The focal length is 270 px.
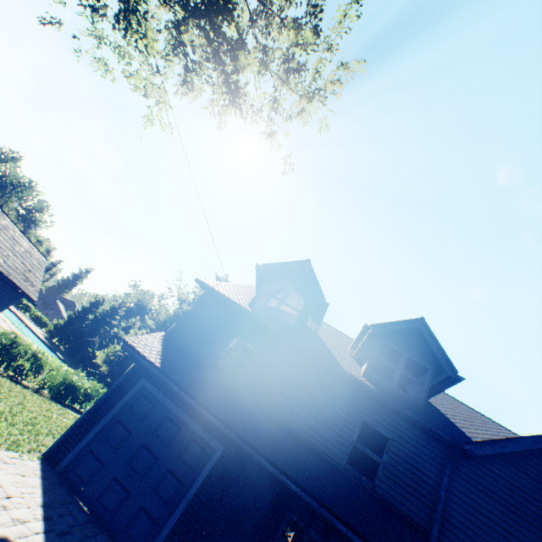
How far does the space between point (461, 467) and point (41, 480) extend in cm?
1108

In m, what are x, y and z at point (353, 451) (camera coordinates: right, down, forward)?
(4.19, 9.18, 13.77)

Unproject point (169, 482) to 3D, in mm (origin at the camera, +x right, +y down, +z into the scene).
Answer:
(-2750, 5741, 7363)

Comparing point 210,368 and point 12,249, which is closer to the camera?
point 210,368

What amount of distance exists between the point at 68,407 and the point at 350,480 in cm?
1974

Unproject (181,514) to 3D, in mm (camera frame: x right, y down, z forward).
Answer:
(-2285, 6226, 6930)

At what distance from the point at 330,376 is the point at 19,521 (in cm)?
795

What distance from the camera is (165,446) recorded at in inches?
310

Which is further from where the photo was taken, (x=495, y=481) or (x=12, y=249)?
(x=12, y=249)

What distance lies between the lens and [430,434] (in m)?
8.21

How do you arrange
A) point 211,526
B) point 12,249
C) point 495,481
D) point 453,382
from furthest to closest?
point 12,249 → point 453,382 → point 495,481 → point 211,526

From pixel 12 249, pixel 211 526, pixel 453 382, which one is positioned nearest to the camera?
pixel 211 526

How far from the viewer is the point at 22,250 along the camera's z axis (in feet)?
55.3

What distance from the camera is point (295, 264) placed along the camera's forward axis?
1194cm

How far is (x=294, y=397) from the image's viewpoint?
879 centimetres

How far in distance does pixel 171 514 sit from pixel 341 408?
5426mm

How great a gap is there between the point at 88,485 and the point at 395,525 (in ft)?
26.2

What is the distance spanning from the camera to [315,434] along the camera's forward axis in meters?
8.17

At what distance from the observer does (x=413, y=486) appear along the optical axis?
7473mm

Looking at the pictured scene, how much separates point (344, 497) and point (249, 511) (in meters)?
2.47

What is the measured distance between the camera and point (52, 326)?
52.0 metres

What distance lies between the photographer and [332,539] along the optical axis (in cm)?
675

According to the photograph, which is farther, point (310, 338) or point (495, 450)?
point (310, 338)
